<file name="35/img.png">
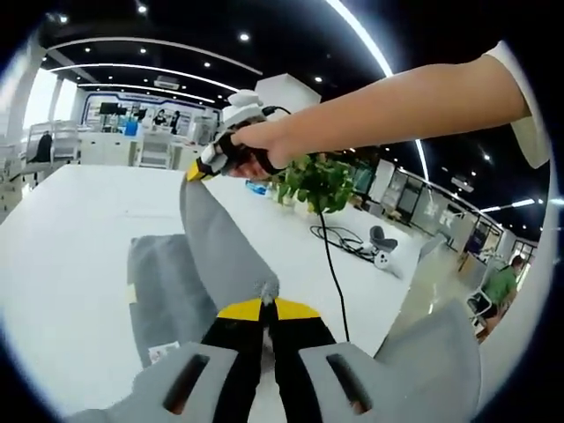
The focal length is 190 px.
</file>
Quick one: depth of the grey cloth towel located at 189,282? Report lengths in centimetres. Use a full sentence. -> In this image, the depth of the grey cloth towel located at 189,282 is roughly 29.5 centimetres.
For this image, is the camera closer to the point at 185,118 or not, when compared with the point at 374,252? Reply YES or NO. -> NO
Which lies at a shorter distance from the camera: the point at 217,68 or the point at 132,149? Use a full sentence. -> Checking the point at 217,68 against the point at 132,149, the one with less depth is the point at 132,149.
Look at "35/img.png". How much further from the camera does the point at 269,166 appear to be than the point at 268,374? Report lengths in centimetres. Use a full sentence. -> Taking the point at 268,374 as the reference, the point at 269,166 is farther away by 12.6 centimetres.
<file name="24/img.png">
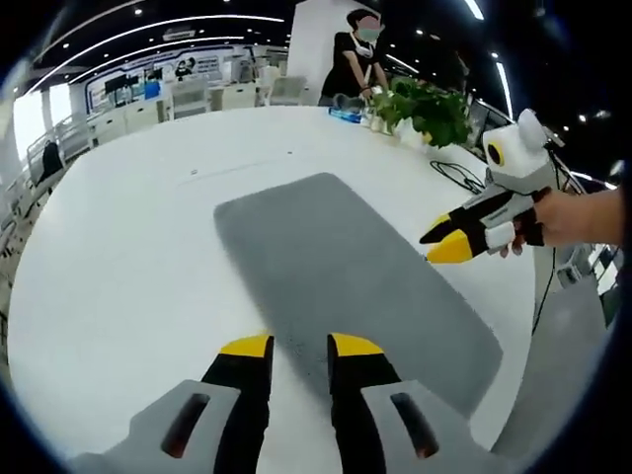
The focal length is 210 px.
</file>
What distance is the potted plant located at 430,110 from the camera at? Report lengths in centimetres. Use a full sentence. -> From the viewpoint of this photo, the potted plant located at 430,110 is 50.6 centimetres away.
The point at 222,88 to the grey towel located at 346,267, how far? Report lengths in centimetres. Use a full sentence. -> distance from the point at 222,88 to the grey towel located at 346,267 is roughly 262.4 centimetres
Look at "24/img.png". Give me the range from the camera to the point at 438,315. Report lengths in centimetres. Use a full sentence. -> From the lens, the point at 438,315 is about 19.0 centimetres away.
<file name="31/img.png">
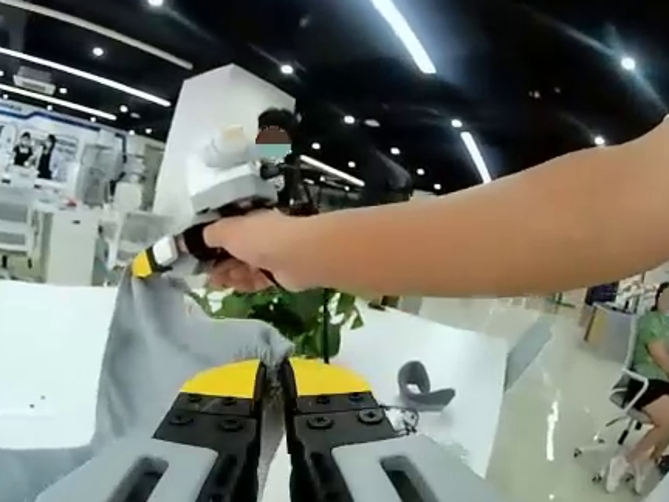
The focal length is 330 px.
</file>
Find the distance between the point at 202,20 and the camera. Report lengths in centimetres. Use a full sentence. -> The picture puts the point at 202,20 at a depth of 252.3 centimetres.
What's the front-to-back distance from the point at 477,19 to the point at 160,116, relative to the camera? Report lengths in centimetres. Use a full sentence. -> The depth gap between the point at 477,19 and the farther point at 160,116 is 294.4 centimetres.
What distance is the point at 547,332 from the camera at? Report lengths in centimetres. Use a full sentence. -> In camera coordinates, the point at 547,332 has a depth of 96.7 centimetres.
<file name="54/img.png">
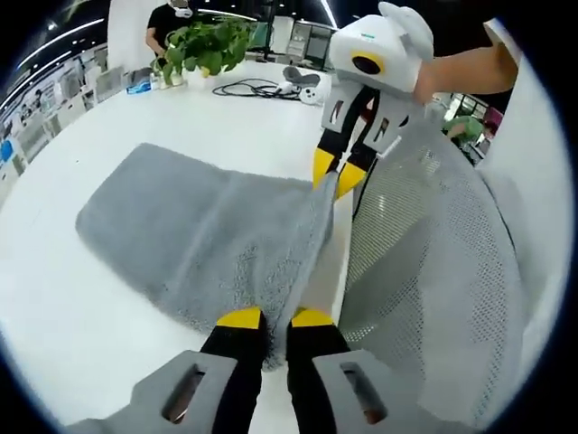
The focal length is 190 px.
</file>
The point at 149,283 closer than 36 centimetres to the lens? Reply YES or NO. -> YES
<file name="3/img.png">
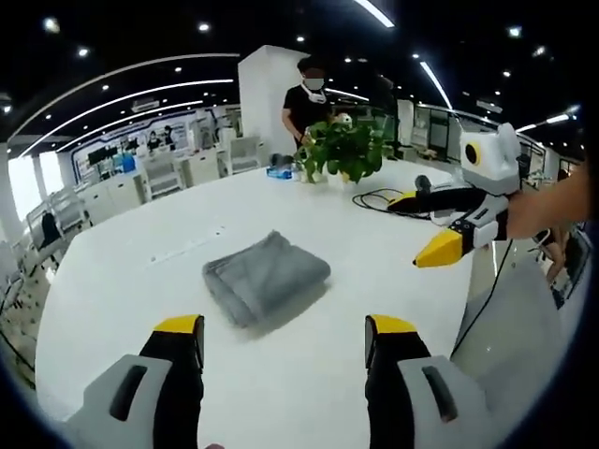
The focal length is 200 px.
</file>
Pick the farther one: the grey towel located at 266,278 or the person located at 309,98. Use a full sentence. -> Between the grey towel located at 266,278 and the person located at 309,98, the greater distance from the camera belongs to the person.
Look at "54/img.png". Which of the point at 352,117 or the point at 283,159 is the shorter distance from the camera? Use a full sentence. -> Looking at the point at 352,117 and the point at 283,159, the camera sits closer to the point at 352,117.
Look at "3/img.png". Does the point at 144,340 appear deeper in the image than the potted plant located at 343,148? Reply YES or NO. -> NO
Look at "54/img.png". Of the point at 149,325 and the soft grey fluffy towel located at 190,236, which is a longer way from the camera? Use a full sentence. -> Of the point at 149,325 and the soft grey fluffy towel located at 190,236, the one sitting further away is the soft grey fluffy towel located at 190,236.
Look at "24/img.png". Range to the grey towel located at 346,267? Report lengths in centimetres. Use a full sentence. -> The estimated depth of the grey towel located at 346,267 from the camera is 22.3 centimetres.
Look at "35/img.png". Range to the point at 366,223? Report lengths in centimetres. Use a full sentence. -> The distance between the lens and the point at 366,223 is 125.5 centimetres.
